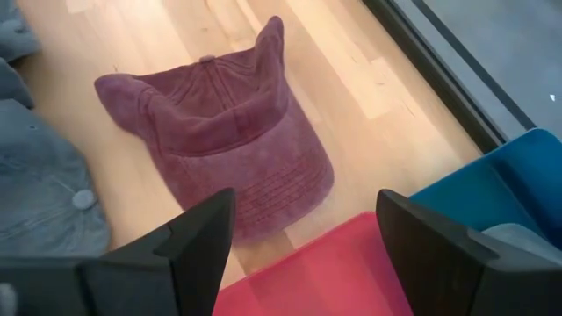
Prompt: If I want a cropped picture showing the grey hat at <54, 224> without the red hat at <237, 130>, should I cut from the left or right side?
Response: Right.

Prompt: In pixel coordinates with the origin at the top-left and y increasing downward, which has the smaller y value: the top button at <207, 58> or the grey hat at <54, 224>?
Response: The top button.

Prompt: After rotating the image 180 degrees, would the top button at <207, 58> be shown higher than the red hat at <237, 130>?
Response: No.

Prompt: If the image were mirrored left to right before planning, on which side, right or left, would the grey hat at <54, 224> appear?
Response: Right.

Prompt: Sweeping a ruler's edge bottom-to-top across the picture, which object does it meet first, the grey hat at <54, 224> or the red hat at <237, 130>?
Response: The grey hat.

